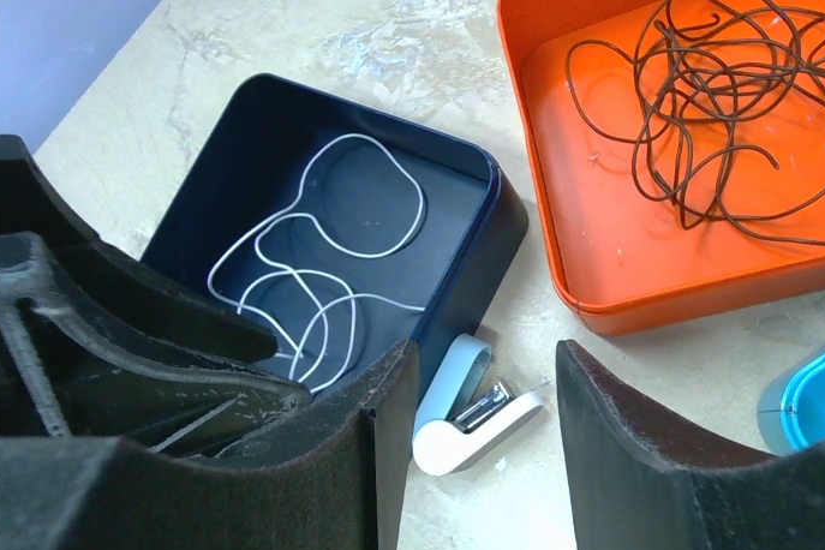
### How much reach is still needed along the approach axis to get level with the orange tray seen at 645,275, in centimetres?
approx. 9.2 centimetres

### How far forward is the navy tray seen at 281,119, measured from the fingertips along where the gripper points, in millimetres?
approx. 220 millimetres

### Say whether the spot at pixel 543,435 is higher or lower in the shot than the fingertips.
lower

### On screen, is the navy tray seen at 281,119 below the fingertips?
no

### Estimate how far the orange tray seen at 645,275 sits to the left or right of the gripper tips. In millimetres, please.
right 80 millimetres

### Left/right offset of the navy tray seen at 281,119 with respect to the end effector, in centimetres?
left 13.5 centimetres

